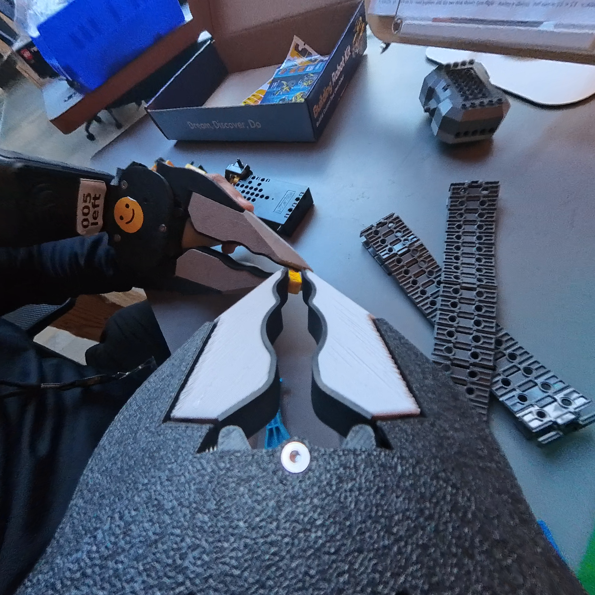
Out of point 106,179 and point 229,358, which one is the farther away? point 106,179
how far is the black perforated box at 277,199 from point 409,104 in real life 22.6cm
What's the depth to the black perforated box at 277,199? 29.6cm
Estimate the camera's range to point 387,241. 23.5cm
